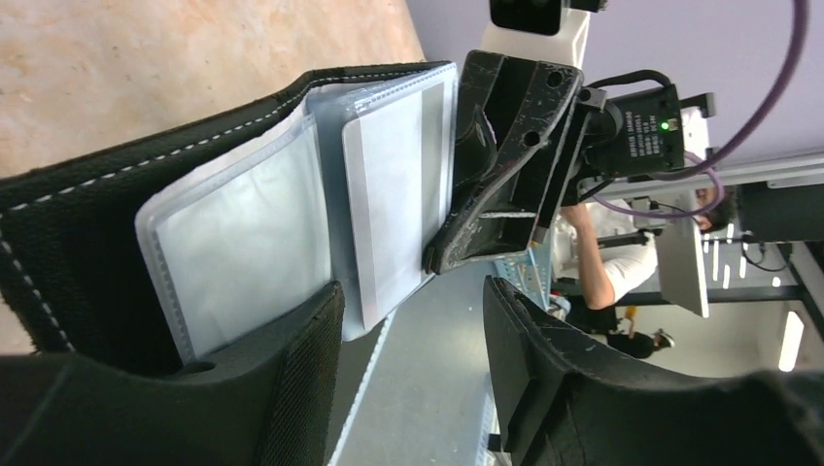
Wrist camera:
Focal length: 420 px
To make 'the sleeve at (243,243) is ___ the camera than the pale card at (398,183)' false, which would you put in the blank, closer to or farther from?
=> Farther from
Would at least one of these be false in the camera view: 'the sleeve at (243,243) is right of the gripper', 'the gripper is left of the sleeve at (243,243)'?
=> Yes
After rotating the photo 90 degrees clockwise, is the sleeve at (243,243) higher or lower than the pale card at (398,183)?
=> Higher
